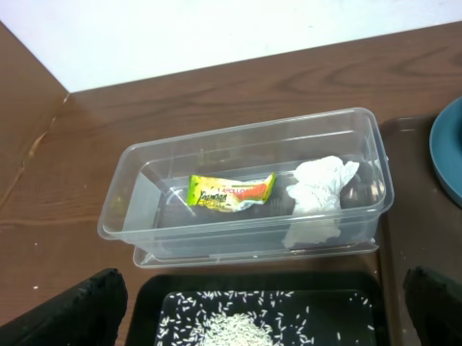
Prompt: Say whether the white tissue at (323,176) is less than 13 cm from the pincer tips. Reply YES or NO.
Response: NO

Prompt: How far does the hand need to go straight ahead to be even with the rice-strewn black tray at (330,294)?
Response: About 18.0 cm.

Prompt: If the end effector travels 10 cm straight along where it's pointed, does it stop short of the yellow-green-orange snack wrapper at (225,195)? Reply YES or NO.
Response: YES

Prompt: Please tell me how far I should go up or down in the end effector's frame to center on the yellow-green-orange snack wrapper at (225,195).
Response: It's 14.2 cm down in the gripper's frame.

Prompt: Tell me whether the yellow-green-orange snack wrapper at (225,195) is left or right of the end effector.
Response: Looks like left.

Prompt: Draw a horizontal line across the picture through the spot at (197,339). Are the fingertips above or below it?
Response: In the picture, the fingertips are above the spot at (197,339).

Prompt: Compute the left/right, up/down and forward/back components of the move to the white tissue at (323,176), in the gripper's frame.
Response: It's 7.7 cm right, 10.4 cm down and 28.2 cm forward in the gripper's frame.

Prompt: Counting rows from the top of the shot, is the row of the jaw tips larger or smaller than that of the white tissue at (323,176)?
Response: The row number is larger for the jaw tips.

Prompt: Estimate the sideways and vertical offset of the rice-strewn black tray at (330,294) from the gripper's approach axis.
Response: It's 7.5 cm right and 19.9 cm down.

